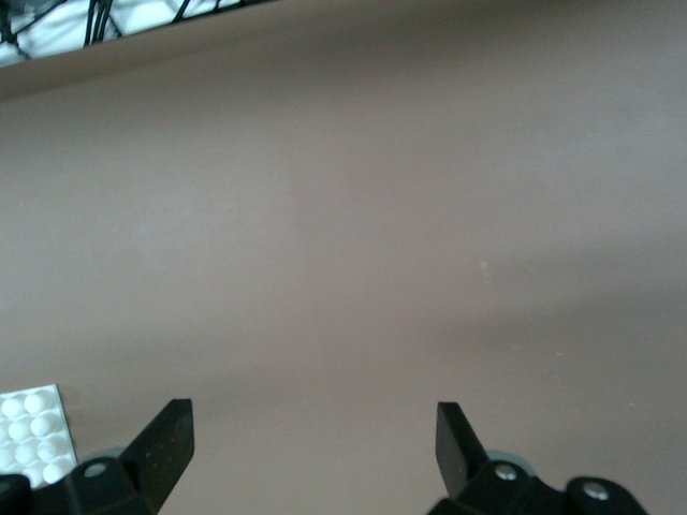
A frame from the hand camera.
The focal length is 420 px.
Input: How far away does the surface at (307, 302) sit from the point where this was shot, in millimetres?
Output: 505
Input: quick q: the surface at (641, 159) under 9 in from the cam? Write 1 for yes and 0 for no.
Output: 0
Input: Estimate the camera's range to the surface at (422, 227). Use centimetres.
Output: 48.5
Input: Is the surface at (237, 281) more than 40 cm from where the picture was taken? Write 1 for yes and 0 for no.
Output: 1
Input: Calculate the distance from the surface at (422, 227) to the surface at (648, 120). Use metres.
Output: 0.273
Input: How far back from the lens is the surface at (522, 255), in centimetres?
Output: 47.7
